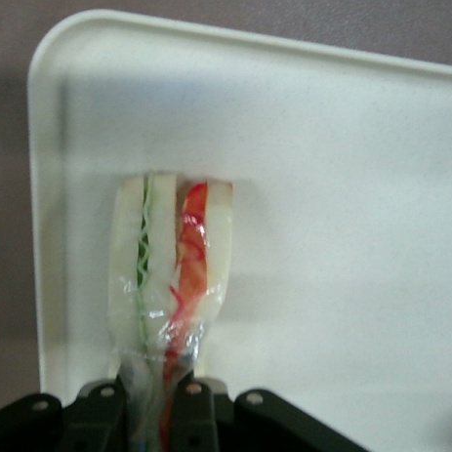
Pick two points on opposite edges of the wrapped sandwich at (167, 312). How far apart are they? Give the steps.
Actual span ≈ 3.8 cm
Edge pixels: (109, 309), (216, 316)
Apparent span = √((216 − 109)² + (316 − 309)²) = 107 px
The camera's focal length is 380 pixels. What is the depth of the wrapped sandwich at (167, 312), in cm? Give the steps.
Distance from the camera = focal length × actual span / apparent span = 380 × 3.8 / 107 = 13.5 cm
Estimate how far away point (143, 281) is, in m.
0.14
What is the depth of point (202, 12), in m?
0.16
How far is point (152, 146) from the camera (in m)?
0.18
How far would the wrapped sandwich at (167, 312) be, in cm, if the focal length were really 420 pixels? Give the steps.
Distance from the camera = focal length × actual span / apparent span = 420 × 3.8 / 107 = 14.9 cm
